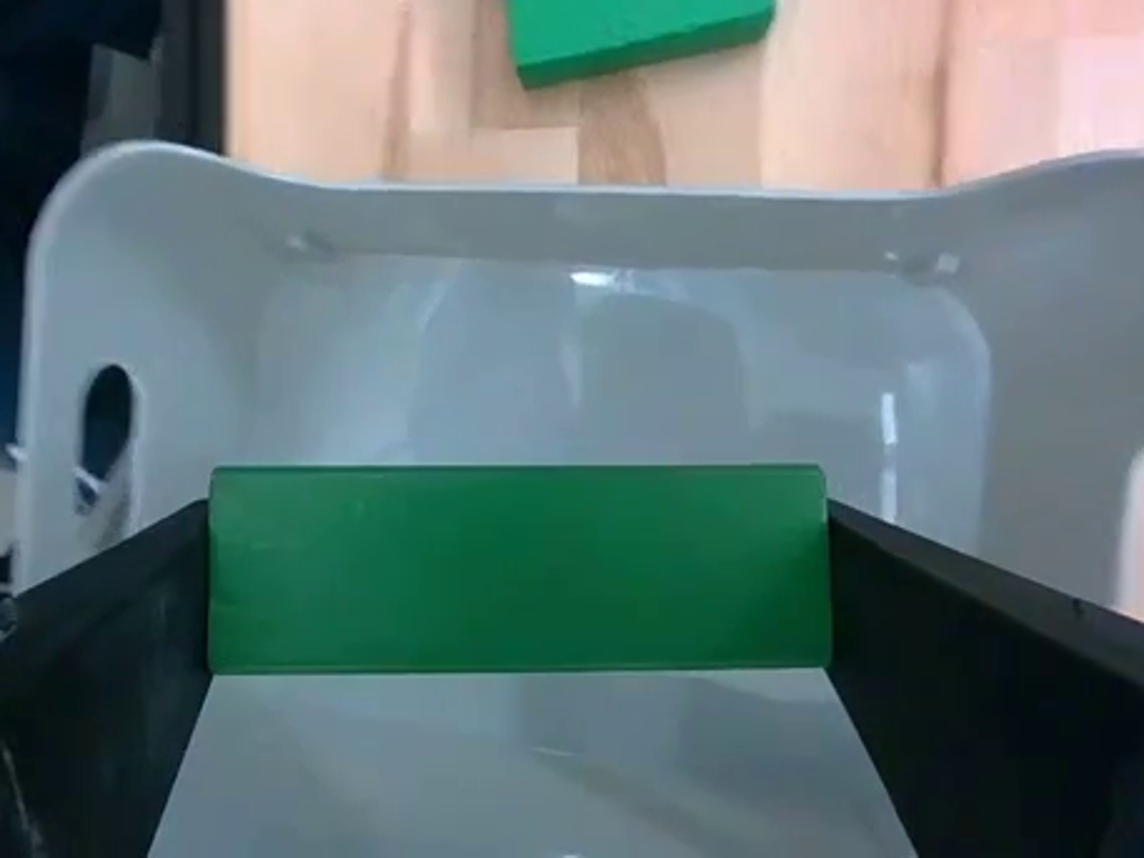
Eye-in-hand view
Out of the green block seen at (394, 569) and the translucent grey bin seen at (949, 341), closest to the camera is the green block.
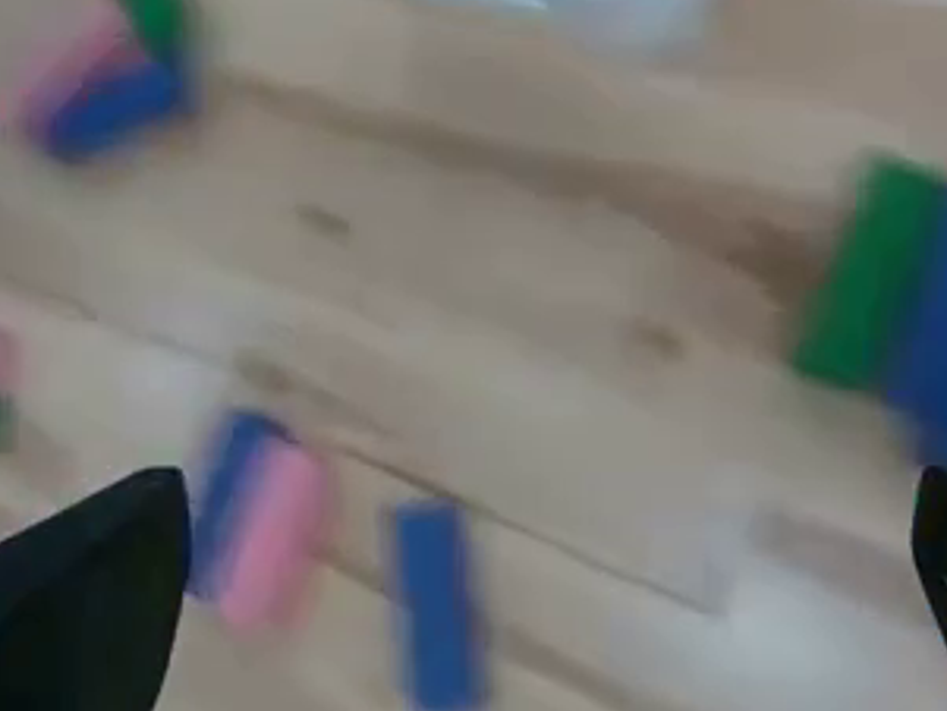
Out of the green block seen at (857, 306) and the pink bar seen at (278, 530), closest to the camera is the green block.
